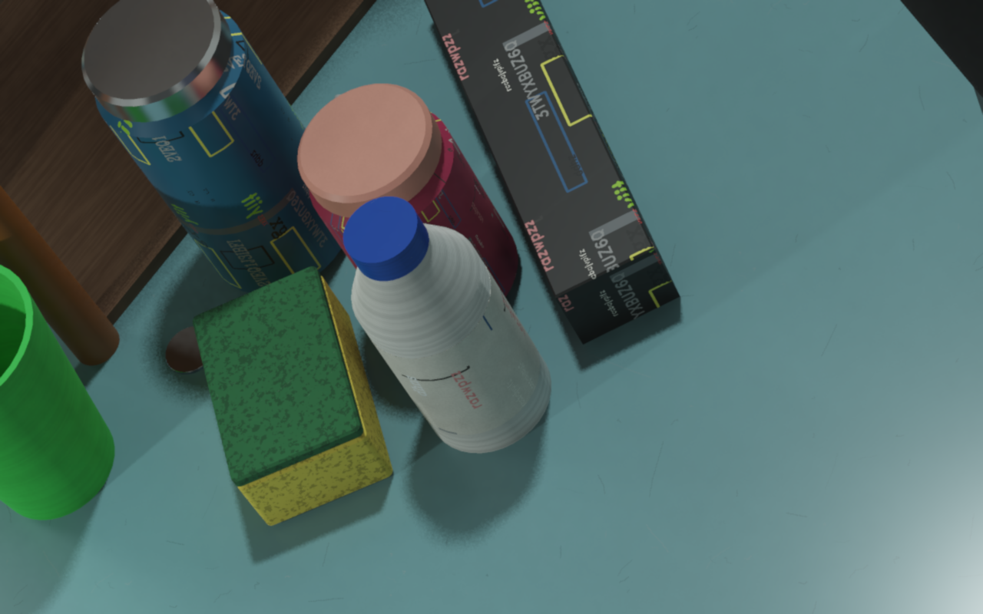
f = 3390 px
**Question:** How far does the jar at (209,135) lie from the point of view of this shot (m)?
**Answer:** ~1.35 m

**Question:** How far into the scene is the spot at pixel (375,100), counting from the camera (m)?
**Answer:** ~1.34 m

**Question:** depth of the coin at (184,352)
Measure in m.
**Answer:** ~1.44 m

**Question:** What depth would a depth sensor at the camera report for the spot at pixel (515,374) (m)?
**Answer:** ~1.34 m

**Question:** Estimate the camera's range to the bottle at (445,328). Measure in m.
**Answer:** ~1.29 m

